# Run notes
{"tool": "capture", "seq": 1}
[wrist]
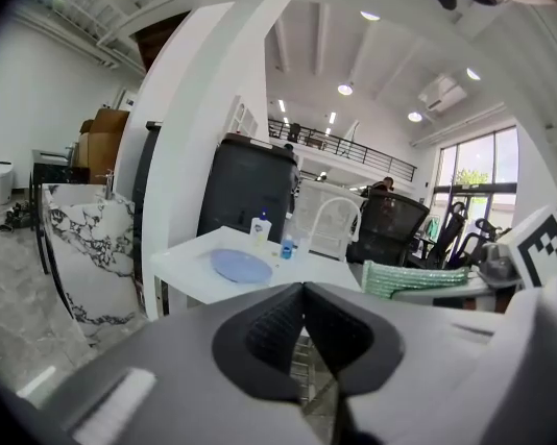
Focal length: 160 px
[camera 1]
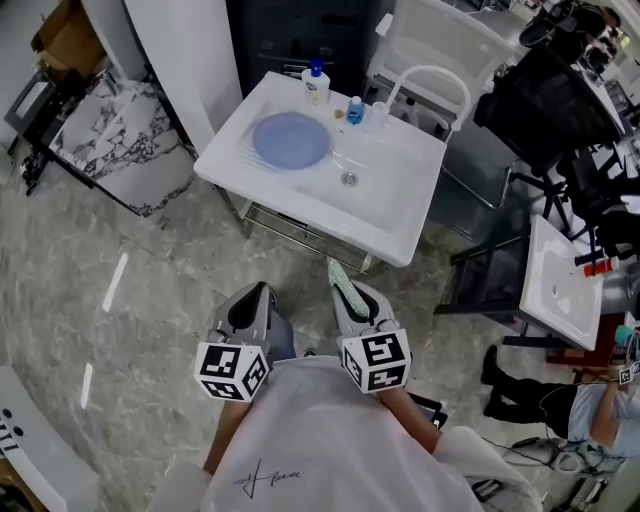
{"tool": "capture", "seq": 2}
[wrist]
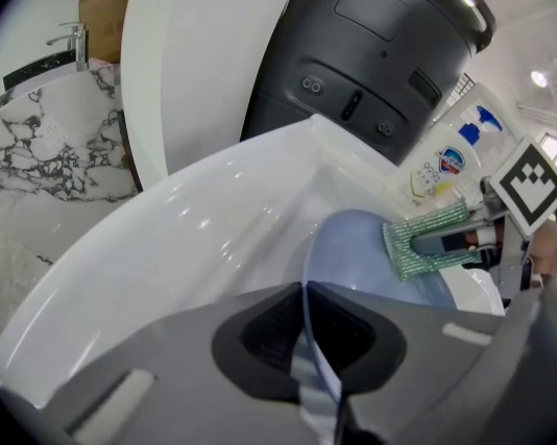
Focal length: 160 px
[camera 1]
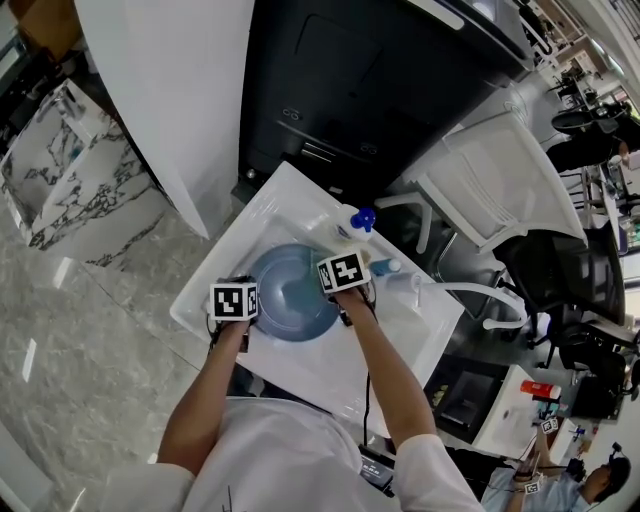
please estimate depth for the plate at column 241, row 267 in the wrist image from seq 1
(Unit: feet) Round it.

approximately 2 feet

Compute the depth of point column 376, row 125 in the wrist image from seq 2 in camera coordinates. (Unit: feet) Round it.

approximately 1 foot

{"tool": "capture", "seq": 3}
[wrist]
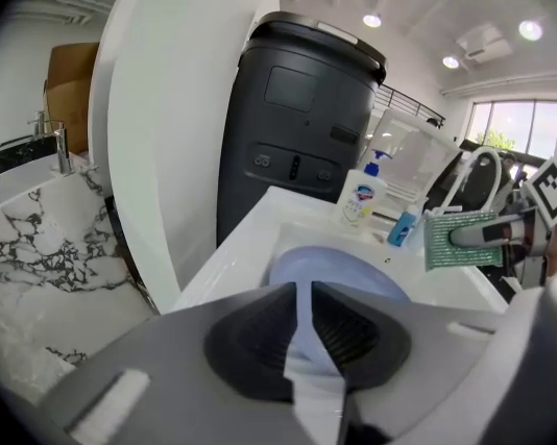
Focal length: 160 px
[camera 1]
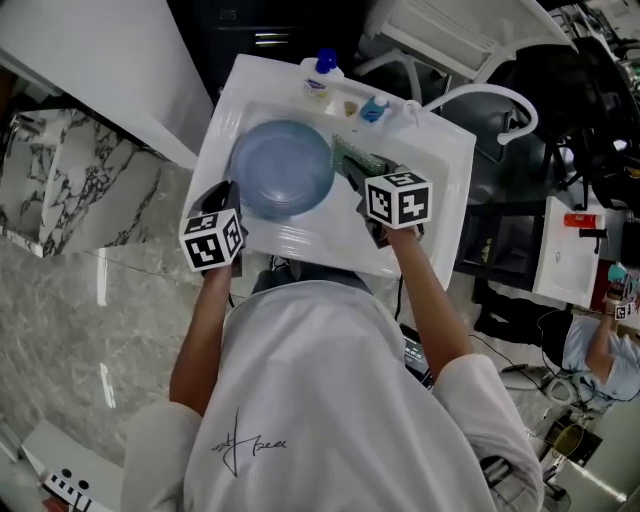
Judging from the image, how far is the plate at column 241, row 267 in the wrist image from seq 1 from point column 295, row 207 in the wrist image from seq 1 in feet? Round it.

approximately 2 feet

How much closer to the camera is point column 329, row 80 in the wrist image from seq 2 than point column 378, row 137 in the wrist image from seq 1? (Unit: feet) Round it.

15 feet

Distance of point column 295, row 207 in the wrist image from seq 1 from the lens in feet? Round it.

approximately 4 feet

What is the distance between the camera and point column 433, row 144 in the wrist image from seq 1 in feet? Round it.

approximately 13 feet

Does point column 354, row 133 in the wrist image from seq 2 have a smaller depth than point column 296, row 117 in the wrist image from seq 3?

yes

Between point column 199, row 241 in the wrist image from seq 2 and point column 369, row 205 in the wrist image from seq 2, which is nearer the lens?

point column 199, row 241 in the wrist image from seq 2

